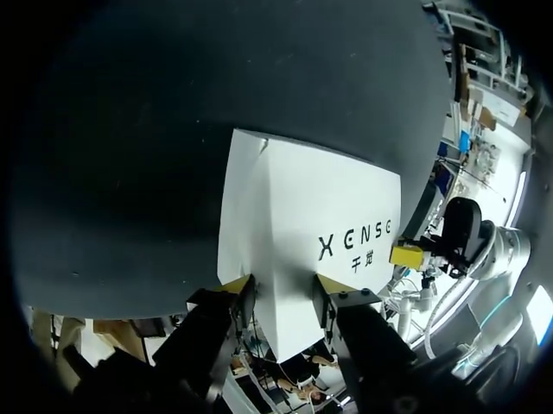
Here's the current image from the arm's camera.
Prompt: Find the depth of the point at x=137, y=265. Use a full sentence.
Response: The point at x=137, y=265 sits 11.2 cm from the camera.

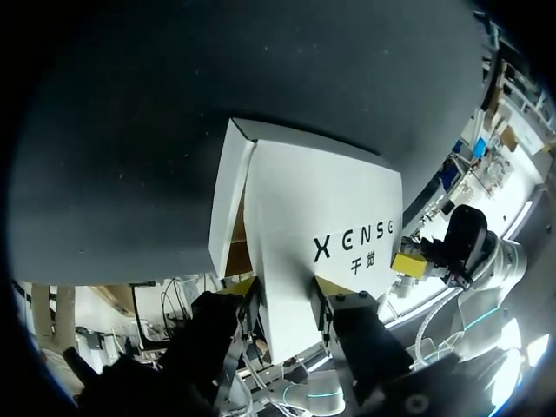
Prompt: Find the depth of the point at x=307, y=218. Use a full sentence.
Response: The point at x=307, y=218 sits 11.7 cm from the camera.

